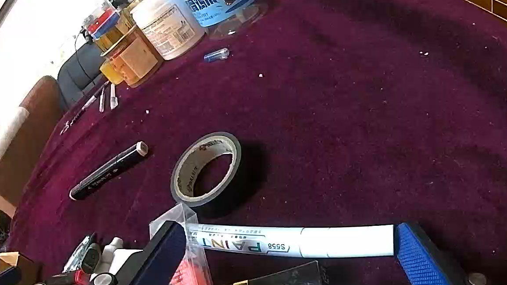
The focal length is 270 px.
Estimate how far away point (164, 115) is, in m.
0.274
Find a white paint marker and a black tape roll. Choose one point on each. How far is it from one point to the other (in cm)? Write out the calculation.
White paint marker: at (293, 242), depth ≈ 11.9 cm
Black tape roll: at (208, 172), depth ≈ 18.9 cm
Offset across the image ≈ 6.5 cm
Depth offset = 18.9 - 11.9 = 7.0 cm
Total distance = √(offset across the image² + depth offset²) = √(6.5² + 7.0²) = 9.6 cm
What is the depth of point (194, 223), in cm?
14.1
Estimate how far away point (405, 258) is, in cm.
9.7
